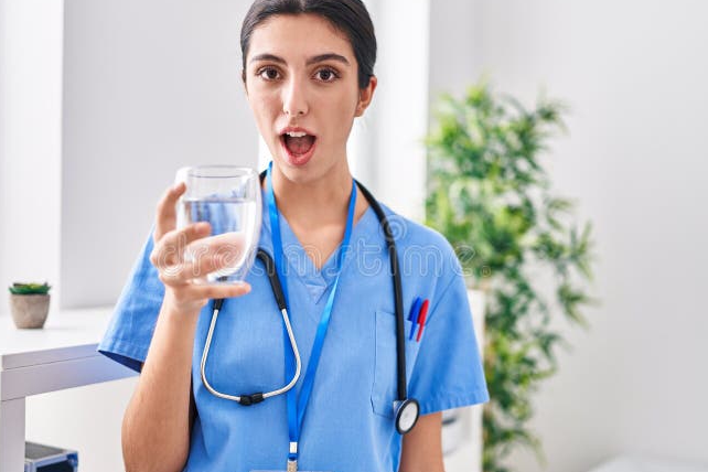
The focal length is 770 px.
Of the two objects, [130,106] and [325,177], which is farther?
[130,106]

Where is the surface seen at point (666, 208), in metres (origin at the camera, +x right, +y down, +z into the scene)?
(1.10, -0.09, 2.75)

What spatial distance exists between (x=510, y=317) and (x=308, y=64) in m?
1.75

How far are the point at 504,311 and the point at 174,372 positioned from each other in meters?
1.86

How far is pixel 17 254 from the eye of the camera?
1.48 metres

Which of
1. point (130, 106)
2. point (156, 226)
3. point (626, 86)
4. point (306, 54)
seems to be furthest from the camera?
point (626, 86)

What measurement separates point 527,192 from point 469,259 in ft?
2.12

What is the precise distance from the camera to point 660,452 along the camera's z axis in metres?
2.74

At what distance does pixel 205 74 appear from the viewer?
1.78 m

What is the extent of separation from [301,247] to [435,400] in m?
0.29

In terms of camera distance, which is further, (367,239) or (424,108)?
(424,108)

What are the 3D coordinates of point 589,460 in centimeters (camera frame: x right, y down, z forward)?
(87, 83, 287)

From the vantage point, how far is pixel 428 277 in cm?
109

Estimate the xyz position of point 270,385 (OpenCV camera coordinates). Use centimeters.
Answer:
(-10, 18, 93)

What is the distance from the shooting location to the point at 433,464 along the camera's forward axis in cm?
108

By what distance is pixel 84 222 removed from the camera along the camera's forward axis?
150cm

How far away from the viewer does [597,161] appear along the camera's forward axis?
286 centimetres

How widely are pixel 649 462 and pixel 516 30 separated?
165cm

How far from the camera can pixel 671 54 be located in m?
2.74

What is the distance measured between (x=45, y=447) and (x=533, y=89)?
2.36 m

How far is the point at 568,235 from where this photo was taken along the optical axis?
112 inches

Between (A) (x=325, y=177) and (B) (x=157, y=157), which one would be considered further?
(B) (x=157, y=157)

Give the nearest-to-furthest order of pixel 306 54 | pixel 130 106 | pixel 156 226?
pixel 156 226 → pixel 306 54 → pixel 130 106
